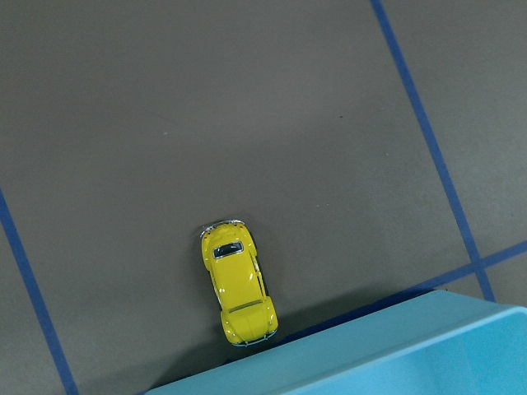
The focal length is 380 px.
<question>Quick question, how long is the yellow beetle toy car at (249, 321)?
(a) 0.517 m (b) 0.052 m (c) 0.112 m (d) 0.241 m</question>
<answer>c</answer>
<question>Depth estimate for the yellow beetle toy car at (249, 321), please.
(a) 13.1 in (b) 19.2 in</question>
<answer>a</answer>
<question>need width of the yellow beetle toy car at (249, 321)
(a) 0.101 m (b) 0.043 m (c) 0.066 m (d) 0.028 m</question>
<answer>b</answer>
